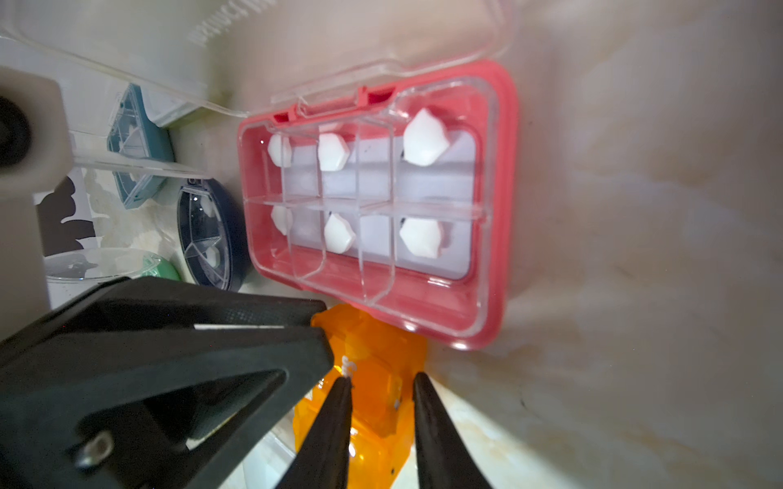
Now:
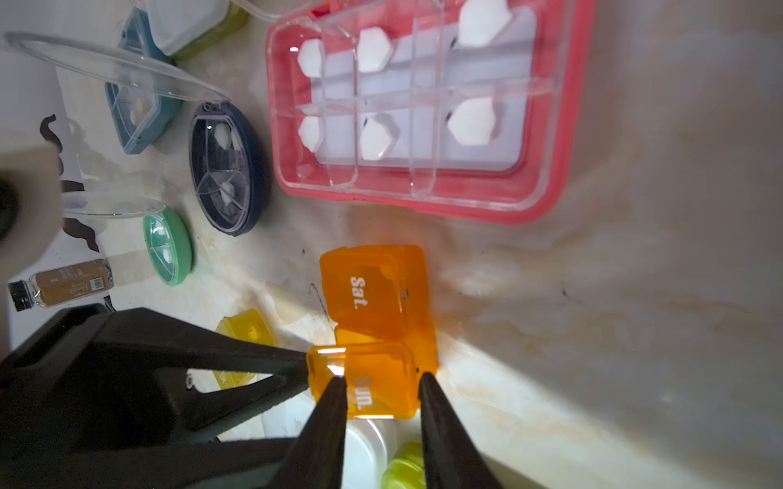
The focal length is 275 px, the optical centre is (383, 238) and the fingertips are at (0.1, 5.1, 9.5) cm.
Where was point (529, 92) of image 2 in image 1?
[471, 216]
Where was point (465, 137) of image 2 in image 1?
[416, 248]
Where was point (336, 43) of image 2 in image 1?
[300, 141]
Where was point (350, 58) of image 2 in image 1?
[314, 152]
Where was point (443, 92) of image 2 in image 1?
[396, 202]
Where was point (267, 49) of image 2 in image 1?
[238, 141]
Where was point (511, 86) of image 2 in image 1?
[454, 208]
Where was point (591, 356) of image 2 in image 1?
[554, 472]
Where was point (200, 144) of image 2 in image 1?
[185, 214]
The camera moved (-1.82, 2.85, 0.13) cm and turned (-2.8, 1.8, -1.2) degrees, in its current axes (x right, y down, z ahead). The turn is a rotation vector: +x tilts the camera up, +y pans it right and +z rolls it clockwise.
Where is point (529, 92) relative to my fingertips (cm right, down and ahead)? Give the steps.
Match in image 1: (471, 216)
Lens distortion: small
Without the rotation = (471, 216) rotated by (2.8, -1.8, 1.2) degrees = (463, 204)
Parallax in y = 204 − 92 = 112 px
Pixels from centre = 204 − 238 = -34 px
Depth = (focal length × move down − pixels from centre × move ahead) ÷ parallax = (275 × 2.85 − (-34) × 0.13) ÷ 112 = (783.75 − (-4.42)) ÷ 112 = 788.17 ÷ 112 = 7.0 cm
Right of the camera ≈ 3.8 cm
Down from the camera ≈ -3.5 cm
From the fingertips = (right, down, depth) − fingertips = (3.8, -3.5, 7.0) − (0.1, 5.1, 9.5) = (3.7, -8.6, -2.5) cm
Between the fingers? no
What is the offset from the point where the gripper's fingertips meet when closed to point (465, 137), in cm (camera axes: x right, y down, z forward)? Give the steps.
Match in image 1: (416, 248)
Lens distortion: small
Without the rotation = (416, 248) rotated by (2.8, -1.8, 1.2) degrees = (407, 235)
Parallax in y = 235 − 137 = 98 px
Pixels from centre = 235 − 238 = -3 px
Depth = (focal length × move down − pixels from centre × move ahead) ÷ parallax = (275 × 2.85 − (-3) × 0.13) ÷ 98 = (783.75 − (-0.39)) ÷ 98 = 784.14 ÷ 98 = 8.0 cm
Right of the camera ≈ 2.4 cm
Down from the camera ≈ -2.7 cm
From the fingertips = (right, down, depth) − fingertips = (2.4, -2.7, 8.0) − (0.1, 5.1, 9.5) = (2.3, -7.8, -1.5) cm
Between the fingers? no
